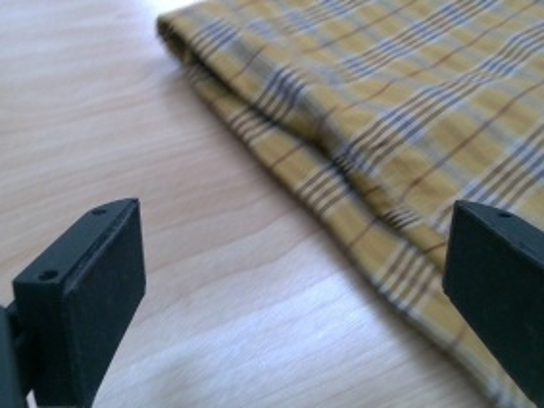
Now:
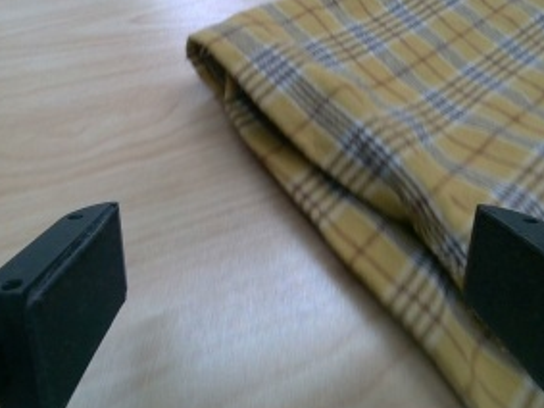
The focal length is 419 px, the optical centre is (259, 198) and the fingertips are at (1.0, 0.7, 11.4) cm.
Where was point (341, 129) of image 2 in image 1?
[264, 74]
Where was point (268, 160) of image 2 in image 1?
[214, 103]
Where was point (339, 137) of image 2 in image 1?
[262, 80]
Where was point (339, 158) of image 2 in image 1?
[264, 94]
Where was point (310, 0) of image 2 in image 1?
out of view
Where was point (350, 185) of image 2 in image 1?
[274, 114]
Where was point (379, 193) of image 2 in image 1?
[294, 118]
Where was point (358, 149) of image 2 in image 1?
[276, 87]
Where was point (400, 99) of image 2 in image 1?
[321, 62]
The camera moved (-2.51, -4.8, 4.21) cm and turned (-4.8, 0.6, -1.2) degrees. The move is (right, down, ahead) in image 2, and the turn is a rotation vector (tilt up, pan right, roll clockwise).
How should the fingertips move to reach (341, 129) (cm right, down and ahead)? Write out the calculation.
Match in image 1: (264, 74)
Lens distortion: small
Without the rotation = (264, 74) rotated by (4.8, -0.6, 1.2) degrees = (263, 35)
Shift in y = 35 − 129 = -94 px
Pixels from centre = 35 − 198 = -163 px
Depth = (focal length × move down − pixels from centre × move ahead) ÷ shift = (419 × (-4.8) − (-163) × 4.21) ÷ (-94) = (-2011.2 − (-686.23)) ÷ (-94) = -1324.97 ÷ (-94) = 14.1 cm
Right of the camera = (x − centre x) × depth ÷ focal length = (341 − 259) × 14.1 ÷ 419 = 2.8 cm
Down from the camera = (y − centre y) × depth ÷ focal length = (129 − 198) × 14.1 ÷ 419 = -2.3 cm
From the fingertips = (right, down, depth) − fingertips = (2.8, -2.3, 14.1) − (1.0, 0.7, 11.4) = (1.8, -3.0, 2.7) cm
Would the fingertips close on that exact spot? no
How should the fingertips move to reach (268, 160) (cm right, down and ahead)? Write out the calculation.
Match in image 1: (214, 103)
Lens distortion: small
Without the rotation = (214, 103) rotated by (4.8, -0.6, 1.2) degrees = (211, 64)
Shift in y = 64 − 160 = -96 px
Pixels from centre = 64 − 198 = -134 px
Depth = (focal length × move down − pixels from centre × move ahead) ÷ shift = (419 × (-4.8) − (-134) × 4.21) ÷ (-96) = (-2011.2 − (-564.14)) ÷ (-96) = -1447.06 ÷ (-96) = 15.1 cm
Right of the camera = (x − centre x) × depth ÷ focal length = (268 − 259) × 15.1 ÷ 419 = 0.3 cm
Down from the camera = (y − centre y) × depth ÷ focal length = (160 − 198) × 15.1 ÷ 419 = -1.4 cm
From the fingertips = (right, down, depth) − fingertips = (0.3, -1.4, 15.1) − (1.0, 0.7, 11.4) = (-0.7, -2.1, 3.7) cm
Would the fingertips close on that exact spot? no
